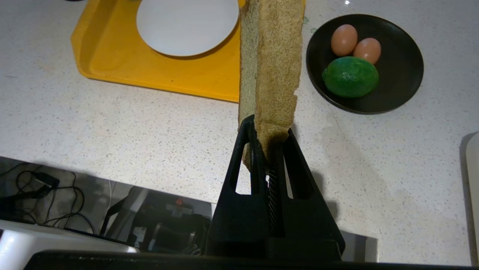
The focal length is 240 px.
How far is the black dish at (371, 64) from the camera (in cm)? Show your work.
True size ≈ 20.3 cm
Opposite edges: (306, 64), (423, 64)
Size in pixels = 423 - 306 = 117 px
Distance = focal length × true size / size in pixels = 240 × 20.3 / 117 = 41.6 cm
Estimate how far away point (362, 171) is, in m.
0.389
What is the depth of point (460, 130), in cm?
40.1
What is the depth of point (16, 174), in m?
1.289
